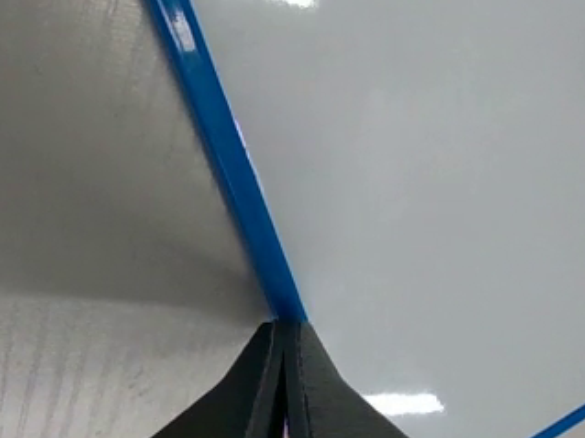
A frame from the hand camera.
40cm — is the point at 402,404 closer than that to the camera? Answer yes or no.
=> yes
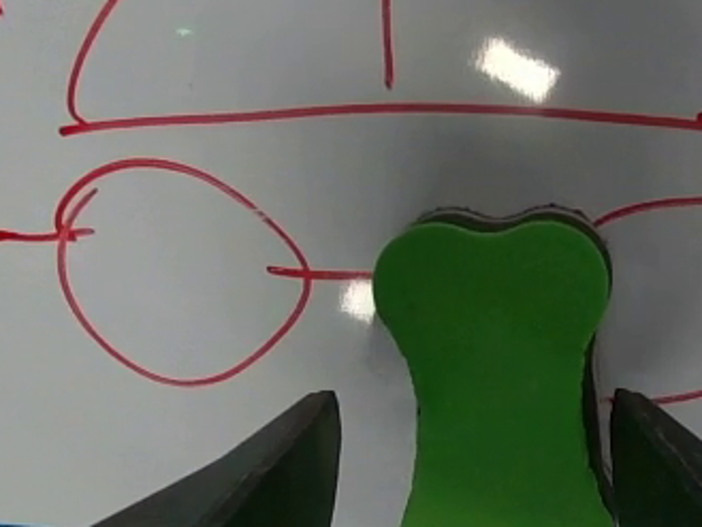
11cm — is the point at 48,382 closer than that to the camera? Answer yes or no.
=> no
